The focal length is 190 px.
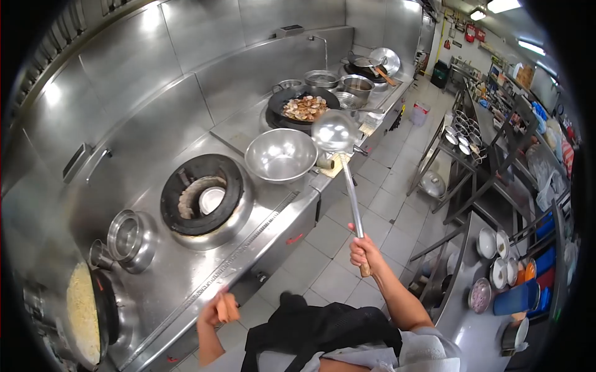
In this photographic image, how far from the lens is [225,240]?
0.89 m

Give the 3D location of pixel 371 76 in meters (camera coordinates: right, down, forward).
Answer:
(0.812, -1.178, 1.638)

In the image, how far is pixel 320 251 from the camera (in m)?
1.51

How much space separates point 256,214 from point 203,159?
46.0cm

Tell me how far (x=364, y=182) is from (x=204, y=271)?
164.0cm

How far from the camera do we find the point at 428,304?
2.538ft

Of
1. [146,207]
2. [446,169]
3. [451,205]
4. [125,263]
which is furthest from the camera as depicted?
[446,169]

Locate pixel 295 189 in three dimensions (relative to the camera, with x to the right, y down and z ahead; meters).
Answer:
(0.007, 0.007, 1.013)

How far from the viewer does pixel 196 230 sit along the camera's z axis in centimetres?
78.7

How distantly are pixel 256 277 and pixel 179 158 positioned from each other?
1.01 m

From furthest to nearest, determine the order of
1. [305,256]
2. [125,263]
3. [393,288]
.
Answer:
1. [305,256]
2. [125,263]
3. [393,288]

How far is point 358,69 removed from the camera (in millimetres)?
1679

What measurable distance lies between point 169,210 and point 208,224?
241 mm

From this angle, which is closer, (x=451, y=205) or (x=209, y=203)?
(x=209, y=203)

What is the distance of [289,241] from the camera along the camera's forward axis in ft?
3.32

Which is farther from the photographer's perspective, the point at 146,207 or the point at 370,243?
the point at 146,207

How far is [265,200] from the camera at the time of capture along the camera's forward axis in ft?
3.27

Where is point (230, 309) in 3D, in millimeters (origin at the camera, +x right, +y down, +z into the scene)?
(-201, 380, 491)

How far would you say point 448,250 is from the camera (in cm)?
94.3

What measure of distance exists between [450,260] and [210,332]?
54.18 inches

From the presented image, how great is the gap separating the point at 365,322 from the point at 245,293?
83.1cm

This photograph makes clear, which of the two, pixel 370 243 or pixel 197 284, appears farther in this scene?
pixel 197 284

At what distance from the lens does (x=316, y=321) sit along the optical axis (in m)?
0.27
